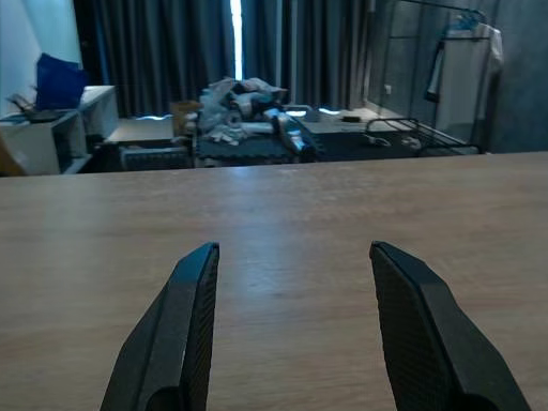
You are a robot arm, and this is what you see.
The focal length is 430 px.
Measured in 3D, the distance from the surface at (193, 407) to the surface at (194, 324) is 13 mm.
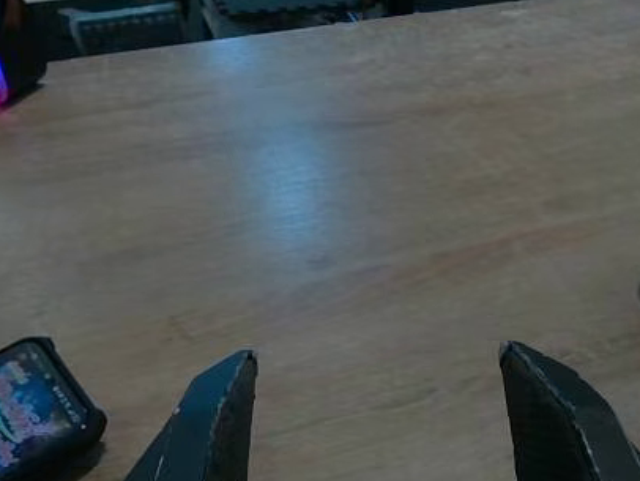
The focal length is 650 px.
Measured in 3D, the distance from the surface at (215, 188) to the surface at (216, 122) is 96 mm.
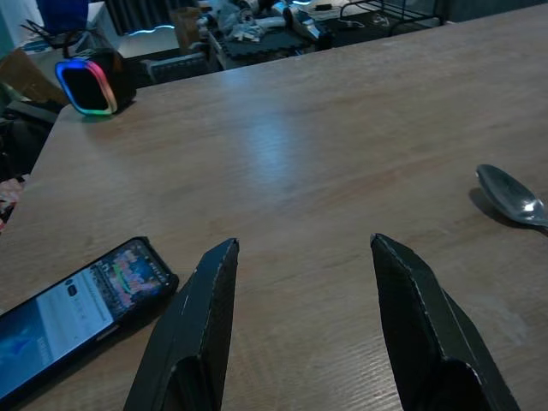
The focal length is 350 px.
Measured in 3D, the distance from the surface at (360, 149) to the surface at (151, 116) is 310 mm.
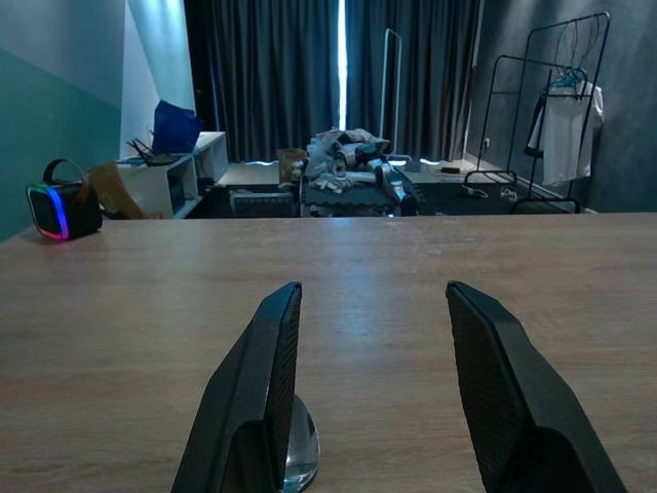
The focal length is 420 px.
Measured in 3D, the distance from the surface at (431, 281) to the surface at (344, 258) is 121 mm.
